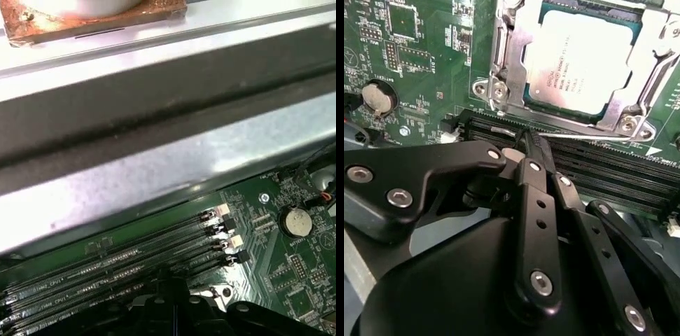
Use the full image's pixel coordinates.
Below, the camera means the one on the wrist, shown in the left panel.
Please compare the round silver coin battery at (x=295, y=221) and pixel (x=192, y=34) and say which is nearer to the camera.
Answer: The round silver coin battery at (x=295, y=221), I think.
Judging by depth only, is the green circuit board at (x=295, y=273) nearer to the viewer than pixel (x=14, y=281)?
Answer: no
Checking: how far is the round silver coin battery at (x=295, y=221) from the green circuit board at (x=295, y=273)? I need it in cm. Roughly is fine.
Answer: Estimated: 4 centimetres.
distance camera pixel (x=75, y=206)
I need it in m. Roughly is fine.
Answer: 0.03 metres.
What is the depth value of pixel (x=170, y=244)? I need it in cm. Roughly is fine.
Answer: Looks like 18 centimetres.
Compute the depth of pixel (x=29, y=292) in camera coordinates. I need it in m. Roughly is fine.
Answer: Roughly 0.16 metres.
